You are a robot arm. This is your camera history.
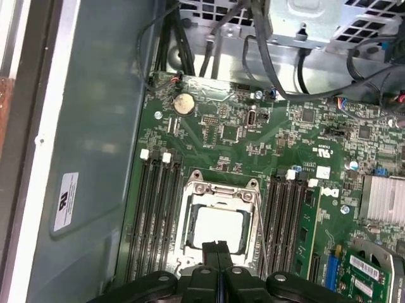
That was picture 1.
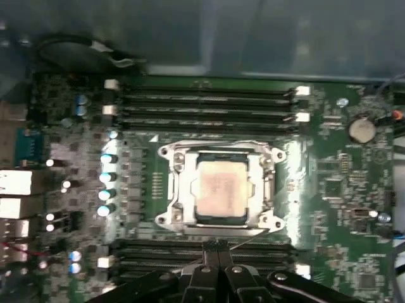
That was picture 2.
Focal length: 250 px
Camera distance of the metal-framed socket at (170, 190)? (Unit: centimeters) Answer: The depth is 20.0 cm.
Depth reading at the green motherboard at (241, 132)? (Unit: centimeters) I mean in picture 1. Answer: I'd say 24.6 cm.
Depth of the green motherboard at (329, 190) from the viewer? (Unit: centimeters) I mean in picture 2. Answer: The green motherboard at (329, 190) sits about 20.5 cm away.
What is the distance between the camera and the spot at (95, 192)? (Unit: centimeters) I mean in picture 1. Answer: About 17.1 cm from the camera.
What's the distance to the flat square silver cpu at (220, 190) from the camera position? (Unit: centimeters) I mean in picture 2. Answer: Around 19.6 cm.
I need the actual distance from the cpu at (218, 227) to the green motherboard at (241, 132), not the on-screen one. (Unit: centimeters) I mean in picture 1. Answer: roughly 9.4 cm
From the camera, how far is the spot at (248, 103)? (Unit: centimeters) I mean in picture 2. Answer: Close to 20.5 cm.
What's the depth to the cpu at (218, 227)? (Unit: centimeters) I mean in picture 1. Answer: Roughly 23.4 cm.
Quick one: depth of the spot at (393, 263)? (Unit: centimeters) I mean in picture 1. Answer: About 17.5 cm from the camera.
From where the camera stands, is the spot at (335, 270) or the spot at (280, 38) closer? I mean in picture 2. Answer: The spot at (280, 38) sits closer.
